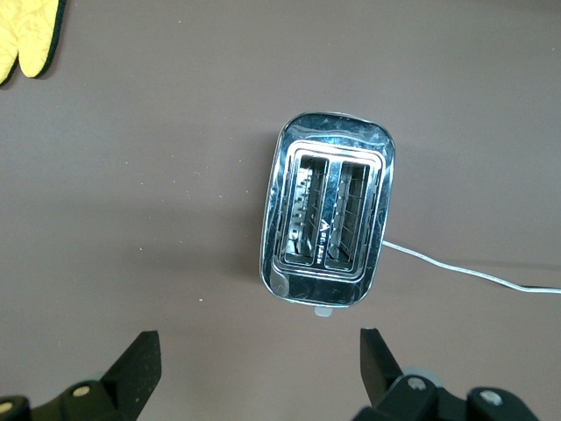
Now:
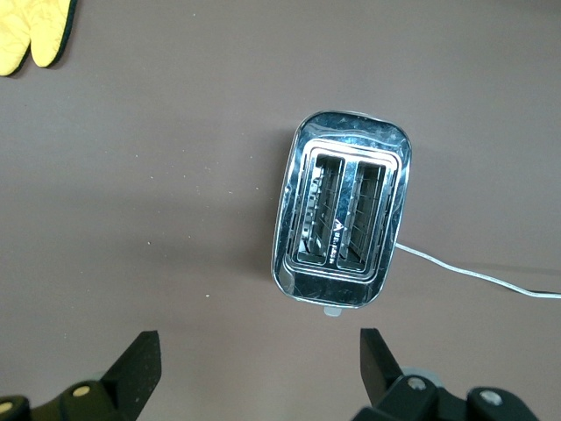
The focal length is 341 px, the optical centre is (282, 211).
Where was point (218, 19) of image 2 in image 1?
[204, 26]
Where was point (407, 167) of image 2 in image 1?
[391, 166]
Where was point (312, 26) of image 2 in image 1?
[296, 30]
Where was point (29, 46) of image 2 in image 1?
[17, 58]
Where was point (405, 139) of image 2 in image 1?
[388, 138]
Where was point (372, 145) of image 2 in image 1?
[356, 144]
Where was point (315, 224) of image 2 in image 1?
[304, 225]
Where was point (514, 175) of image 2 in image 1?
[501, 171]
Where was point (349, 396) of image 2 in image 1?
[346, 398]
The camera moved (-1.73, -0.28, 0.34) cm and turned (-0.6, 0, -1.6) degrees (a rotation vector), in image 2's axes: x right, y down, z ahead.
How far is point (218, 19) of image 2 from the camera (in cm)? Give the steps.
Match in image 1: (204, 26)
Lens distortion: small
With the camera's turn undone = (204, 26) rotated by (0.6, 0, 1.6) degrees = (209, 19)
Shift in x = 209 − 218 = -9 px, too small to triangulate
Estimated depth ≈ 56.8 cm
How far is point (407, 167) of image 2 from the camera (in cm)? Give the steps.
Match in image 1: (391, 166)
Lens distortion: small
With the camera's turn undone = (391, 166) rotated by (0.6, 0, 1.6) degrees = (392, 165)
Shift in x = 392 − 407 = -15 px
Pixels from centre = 392 − 282 = 110 px
Depth = (focal length × move right − pixels from centre × move ahead) ÷ shift = (341 × (-1.73) − 110 × 0.34) ÷ (-15) = (-589.93 − 37.4) ÷ (-15) = -627.33 ÷ (-15) = 41.8 cm
